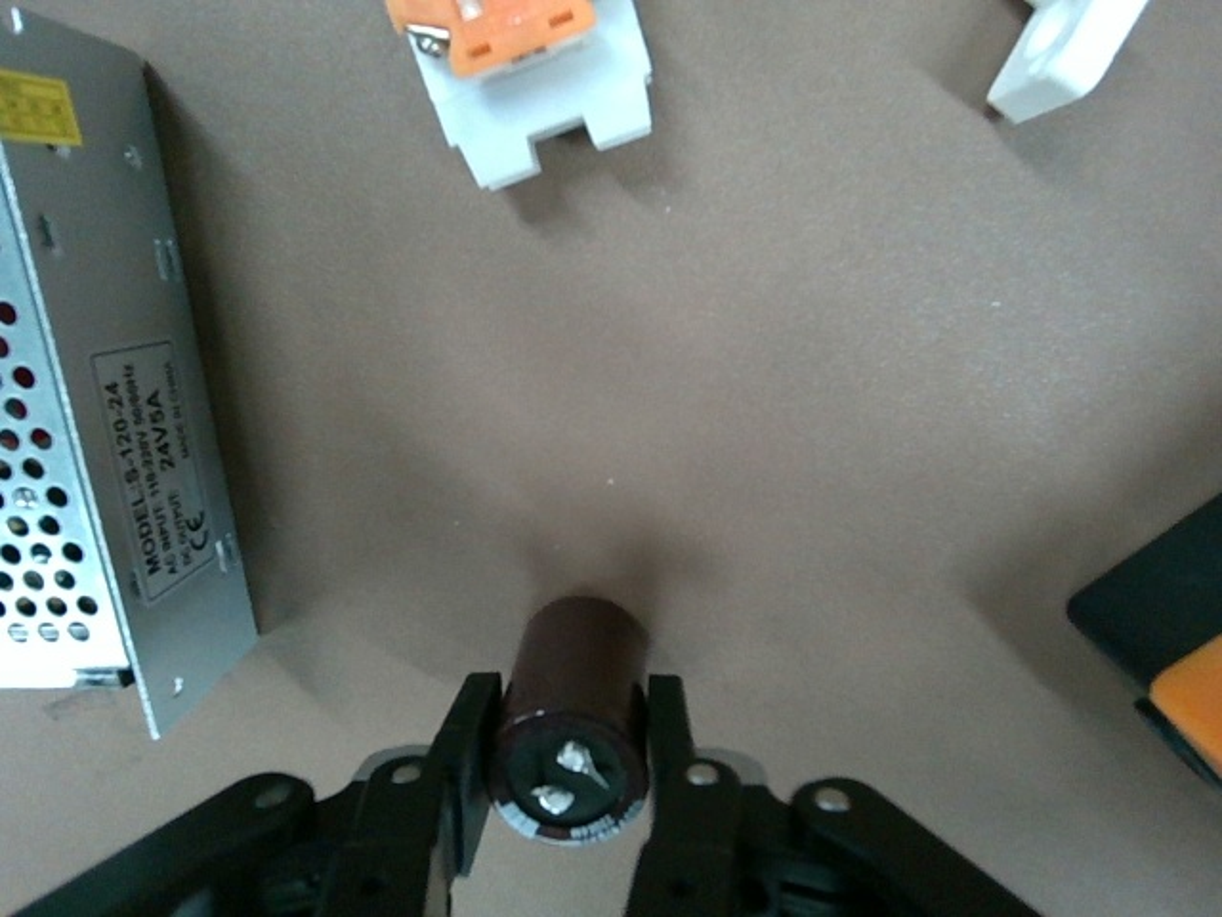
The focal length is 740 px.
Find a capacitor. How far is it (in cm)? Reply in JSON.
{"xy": [568, 726], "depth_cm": 12.9}
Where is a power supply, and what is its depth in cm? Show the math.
Location: (96, 383)
Edges: (128, 52), (128, 679)
Apparent size = 679 - 52 = 627 px
Actual size ≈ 11.6 cm
Distance from the camera = focal length × actual size / apparent size = 740 × 11.6 / 627 = 13.7 cm
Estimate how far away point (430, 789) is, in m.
0.114
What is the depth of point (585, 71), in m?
0.114
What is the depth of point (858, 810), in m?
0.106
